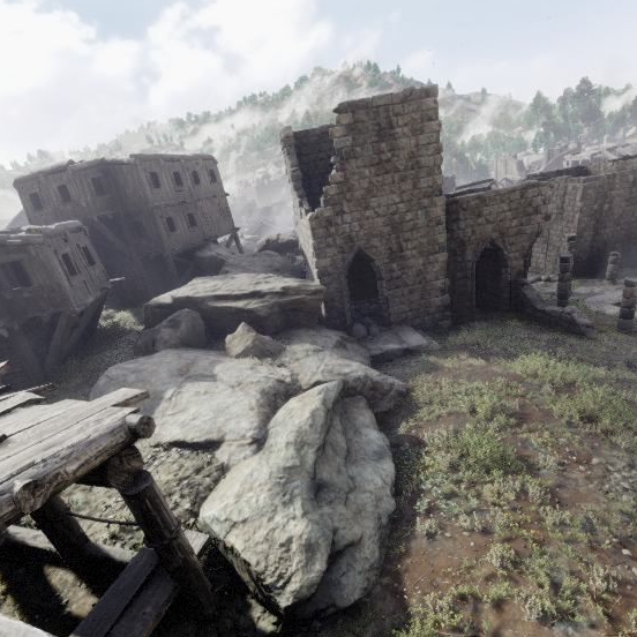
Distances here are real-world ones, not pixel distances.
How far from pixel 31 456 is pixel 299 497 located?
4.42 metres

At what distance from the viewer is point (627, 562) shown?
6.02 m

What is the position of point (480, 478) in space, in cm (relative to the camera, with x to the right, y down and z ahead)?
(363, 359, 831)

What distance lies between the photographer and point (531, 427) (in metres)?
9.87

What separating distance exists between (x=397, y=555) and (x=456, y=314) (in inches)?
576

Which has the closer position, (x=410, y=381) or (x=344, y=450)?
(x=344, y=450)

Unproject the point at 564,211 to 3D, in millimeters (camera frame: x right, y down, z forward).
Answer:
(17549, -7596, 26980)

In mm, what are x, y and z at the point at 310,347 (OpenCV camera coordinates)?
(-282, 1076, 13398)

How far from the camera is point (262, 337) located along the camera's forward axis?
43.9 ft

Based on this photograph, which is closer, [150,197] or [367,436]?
[367,436]

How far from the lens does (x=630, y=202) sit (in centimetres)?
2699

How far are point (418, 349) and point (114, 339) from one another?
14497 mm

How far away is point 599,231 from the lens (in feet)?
88.9

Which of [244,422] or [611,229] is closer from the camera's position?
[244,422]

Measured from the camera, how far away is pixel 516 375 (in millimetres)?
12746

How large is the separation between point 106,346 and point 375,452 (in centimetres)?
1417

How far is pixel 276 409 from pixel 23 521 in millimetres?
5712

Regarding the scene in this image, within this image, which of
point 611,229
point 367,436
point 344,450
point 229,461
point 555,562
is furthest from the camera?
point 611,229

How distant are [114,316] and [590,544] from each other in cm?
2369

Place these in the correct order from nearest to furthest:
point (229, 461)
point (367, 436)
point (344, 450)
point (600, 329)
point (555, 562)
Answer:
1. point (555, 562)
2. point (229, 461)
3. point (344, 450)
4. point (367, 436)
5. point (600, 329)

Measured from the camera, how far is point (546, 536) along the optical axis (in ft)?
21.8

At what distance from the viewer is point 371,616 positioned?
19.3ft

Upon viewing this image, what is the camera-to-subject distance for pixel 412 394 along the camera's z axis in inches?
488
